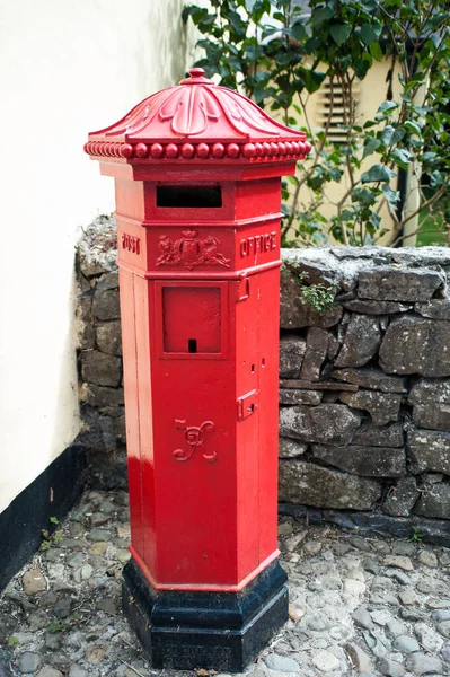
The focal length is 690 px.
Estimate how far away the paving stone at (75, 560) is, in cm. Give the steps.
Edges: (66, 560), (84, 560)
Actual size ≈ 8.3 cm
Size in the image = 84 - 66 = 18 px
Distance from the camera = focal length * actual size / size in the image = 690 * 8.3 / 18 = 318.2 cm
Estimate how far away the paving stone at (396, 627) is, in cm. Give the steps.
Edges: (386, 628), (407, 628)
Actual size ≈ 8.8 cm
Size in the image = 407 - 386 = 21 px
Distance from the camera = focal length * actual size / size in the image = 690 * 8.8 / 21 = 289.1 cm
